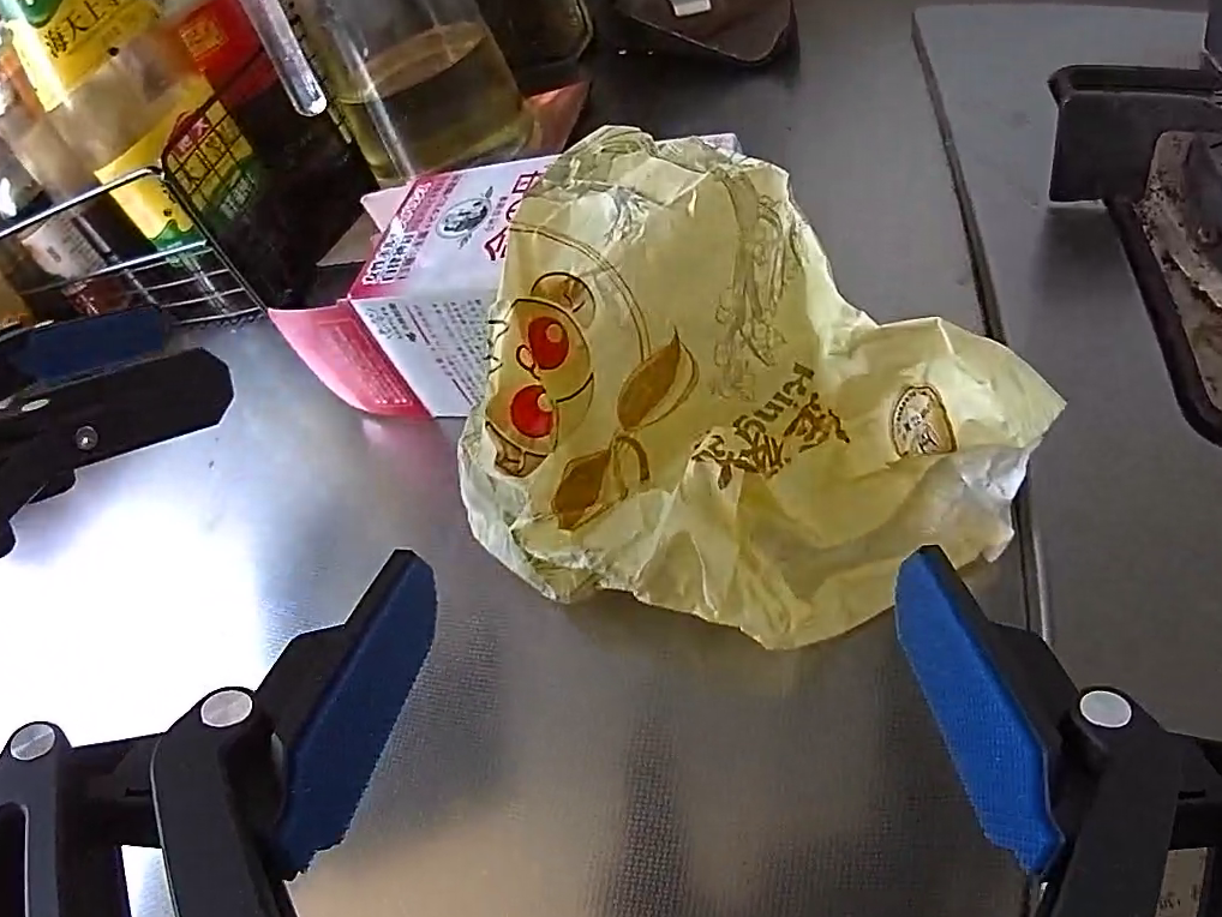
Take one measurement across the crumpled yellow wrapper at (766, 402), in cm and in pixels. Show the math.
Physical size ≈ 8.6 cm
Edge pixels: (716, 623), (808, 219)
Apparent size = √((808 - 716)² + (623 - 219)²) = 414 px
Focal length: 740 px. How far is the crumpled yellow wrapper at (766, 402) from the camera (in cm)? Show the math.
Depth = focal length · physical size / apparent size = 740 · 8.6 / 414 = 15.4 cm
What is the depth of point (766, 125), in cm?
30.7
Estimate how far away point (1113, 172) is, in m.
0.203
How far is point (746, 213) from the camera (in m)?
0.155
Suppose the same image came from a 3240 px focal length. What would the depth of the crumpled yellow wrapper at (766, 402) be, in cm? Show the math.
Depth = focal length · physical size / apparent size = 3240 · 8.6 / 414 = 67.3 cm
